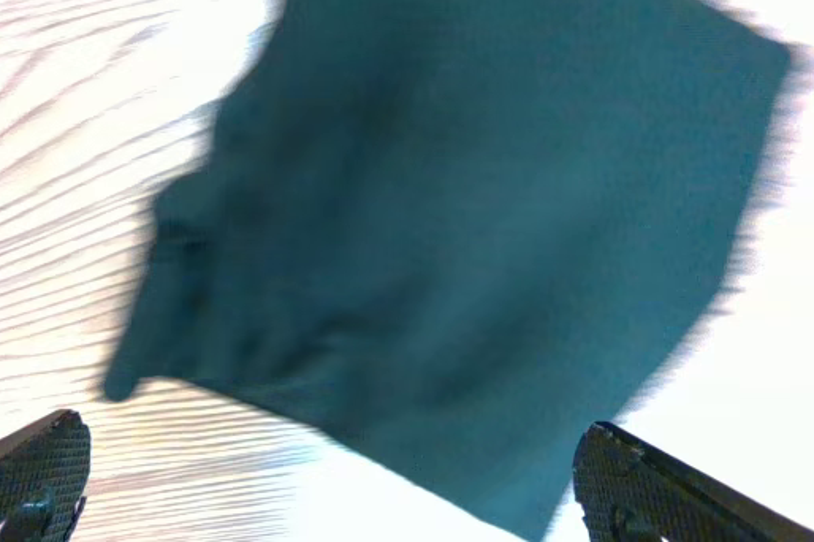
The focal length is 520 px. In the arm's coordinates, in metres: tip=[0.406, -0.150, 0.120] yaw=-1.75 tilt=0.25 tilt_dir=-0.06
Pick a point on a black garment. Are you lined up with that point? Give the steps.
Black garment: pixel (448, 224)
Spot straight below the gripper: (344, 274)
Offset right in the picture ≈ 0.043 m
Offset up in the picture ≈ 0.022 m
Picture right, in the arm's axes = (cos(yaw), sin(yaw)) = (cos(-1.75), sin(-1.75)) = (-0.178, -0.984)
Picture up, in the arm's axes = (-sin(yaw), cos(yaw)) = (0.984, -0.178)
Move = offset right × picture right + offset up × picture up = 0.043 × (-0.178, -0.984) + 0.022 × (0.984, -0.178) = (0.014, -0.046) m
New position = tip + move = (0.406, -0.150) + (0.014, -0.046) = (0.420, -0.196) m
Distance to move = √(0.014² + (-0.046)²) = 0.048 m
Lined up (within 0.02 m)? 0.048 ≥ 0.02, so no
